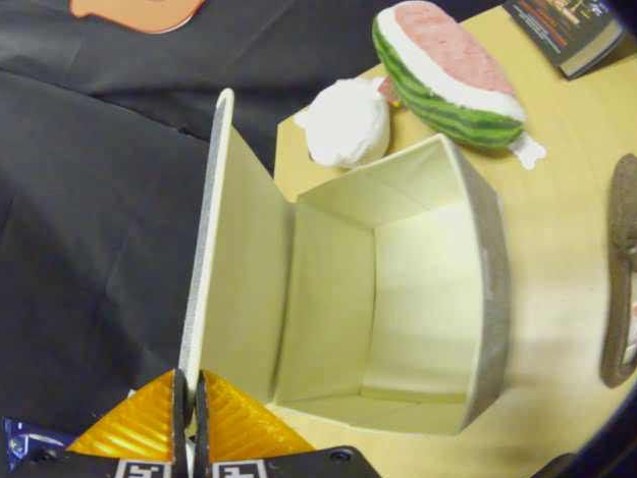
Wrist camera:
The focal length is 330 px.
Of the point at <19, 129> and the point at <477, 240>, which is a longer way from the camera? The point at <19, 129>.
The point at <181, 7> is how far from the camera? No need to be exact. 0.50 m.
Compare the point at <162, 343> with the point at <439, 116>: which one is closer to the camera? The point at <439, 116>.
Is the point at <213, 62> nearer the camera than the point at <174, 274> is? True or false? True.
